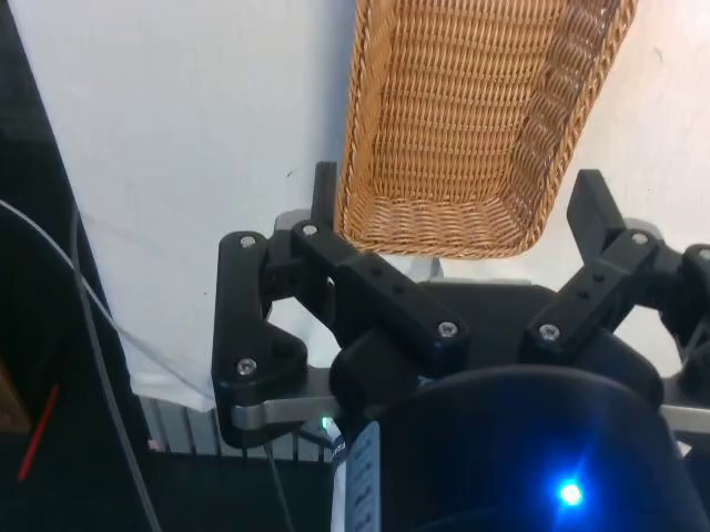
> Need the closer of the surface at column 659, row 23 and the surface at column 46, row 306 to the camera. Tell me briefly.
The surface at column 659, row 23 sits closer.
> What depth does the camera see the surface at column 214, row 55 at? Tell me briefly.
It's 575 millimetres away.
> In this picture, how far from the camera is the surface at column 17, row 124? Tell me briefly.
988 millimetres.
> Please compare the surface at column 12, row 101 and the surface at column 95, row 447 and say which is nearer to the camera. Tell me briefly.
That's the surface at column 12, row 101.
